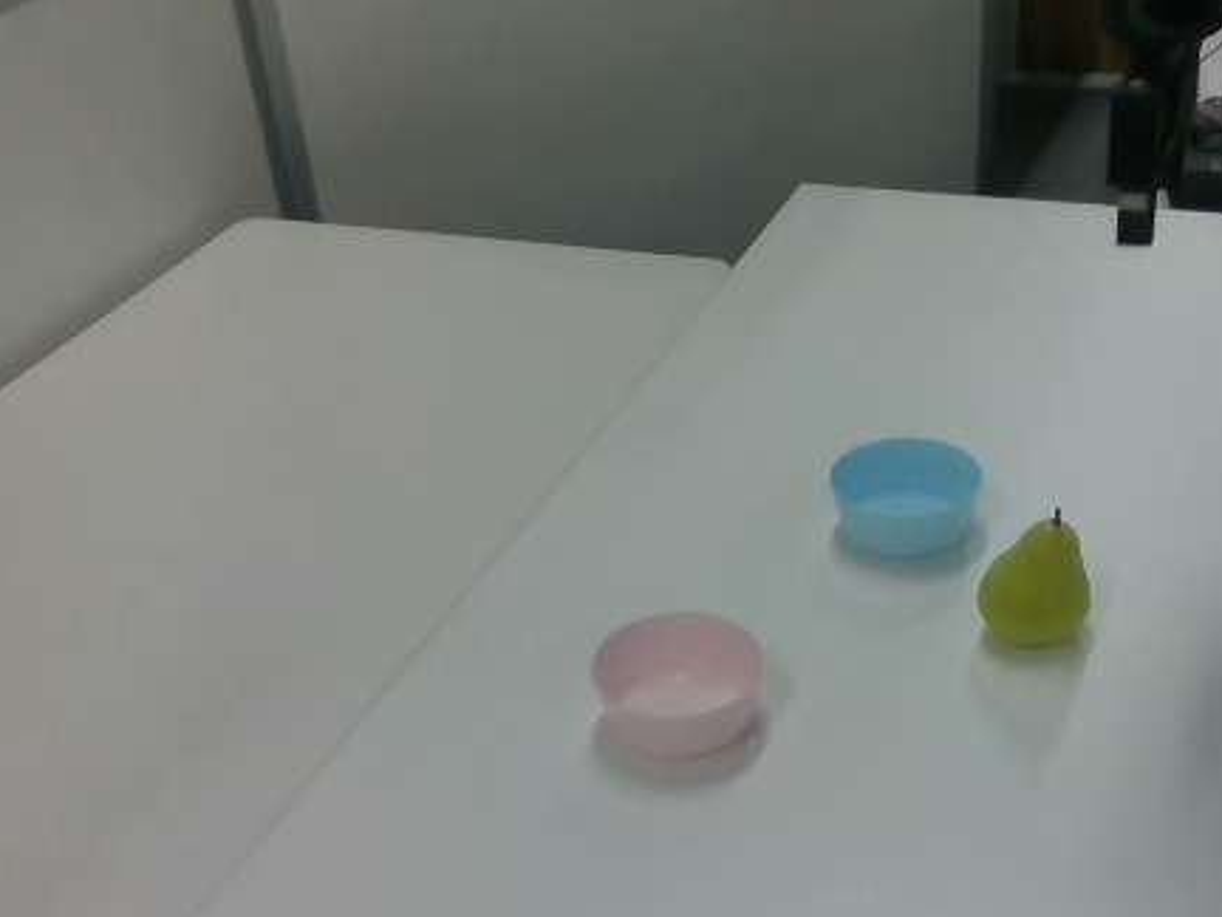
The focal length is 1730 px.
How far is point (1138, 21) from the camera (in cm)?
98.3
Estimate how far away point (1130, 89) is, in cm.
97.7
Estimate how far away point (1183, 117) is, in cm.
107.7
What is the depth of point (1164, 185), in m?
1.112
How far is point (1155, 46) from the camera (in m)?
0.986
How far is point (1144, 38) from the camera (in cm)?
98.6
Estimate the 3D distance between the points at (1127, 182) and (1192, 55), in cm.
13.6
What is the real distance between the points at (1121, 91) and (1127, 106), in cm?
0.9
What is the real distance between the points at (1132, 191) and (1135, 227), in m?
0.024
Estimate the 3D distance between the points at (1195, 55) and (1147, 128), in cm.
12.9
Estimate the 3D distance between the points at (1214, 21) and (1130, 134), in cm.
8.0
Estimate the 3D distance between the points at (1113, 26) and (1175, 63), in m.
0.047
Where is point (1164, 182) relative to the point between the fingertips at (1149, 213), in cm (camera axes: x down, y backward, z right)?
-2.8, -2.9, 1.7
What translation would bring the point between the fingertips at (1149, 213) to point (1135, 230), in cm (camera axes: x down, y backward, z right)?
2.2, 4.7, -2.1
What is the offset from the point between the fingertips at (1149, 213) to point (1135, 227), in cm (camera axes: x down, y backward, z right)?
2.1, 4.8, -2.1
